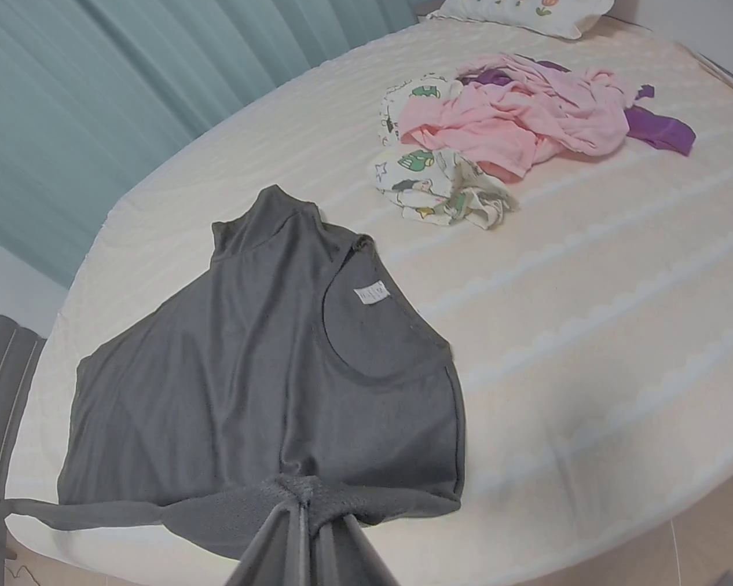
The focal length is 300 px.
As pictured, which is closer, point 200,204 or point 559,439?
point 559,439

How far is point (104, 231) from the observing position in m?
0.977

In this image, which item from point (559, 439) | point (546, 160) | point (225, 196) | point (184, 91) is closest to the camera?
point (559, 439)

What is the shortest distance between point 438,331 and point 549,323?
9.6 cm

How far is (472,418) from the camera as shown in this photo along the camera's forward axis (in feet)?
0.715

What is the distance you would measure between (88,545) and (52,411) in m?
0.393

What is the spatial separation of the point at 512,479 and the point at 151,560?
14.42 inches

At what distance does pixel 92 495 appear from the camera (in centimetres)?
24.0

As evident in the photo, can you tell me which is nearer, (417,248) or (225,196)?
(417,248)

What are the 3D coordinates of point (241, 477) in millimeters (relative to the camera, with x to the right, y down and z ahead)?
(-110, 168, 225)

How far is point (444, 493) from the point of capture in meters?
0.182

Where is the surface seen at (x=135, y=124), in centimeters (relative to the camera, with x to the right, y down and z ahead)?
(-116.2, -97.1, 122.8)

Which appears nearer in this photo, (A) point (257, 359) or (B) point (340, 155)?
(A) point (257, 359)

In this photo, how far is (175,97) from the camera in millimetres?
1208

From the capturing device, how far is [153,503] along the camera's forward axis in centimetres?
21.7

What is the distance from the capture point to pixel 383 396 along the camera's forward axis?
245 millimetres

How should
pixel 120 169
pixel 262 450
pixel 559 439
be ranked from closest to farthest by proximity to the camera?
pixel 559 439, pixel 262 450, pixel 120 169

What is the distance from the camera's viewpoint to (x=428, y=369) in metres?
0.247

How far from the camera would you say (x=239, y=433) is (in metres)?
0.253

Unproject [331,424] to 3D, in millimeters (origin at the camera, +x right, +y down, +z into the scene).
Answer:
(-27, 111, 240)

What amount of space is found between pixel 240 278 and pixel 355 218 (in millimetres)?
175

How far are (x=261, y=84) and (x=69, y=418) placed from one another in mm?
1604

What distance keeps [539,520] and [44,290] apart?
10.454 ft
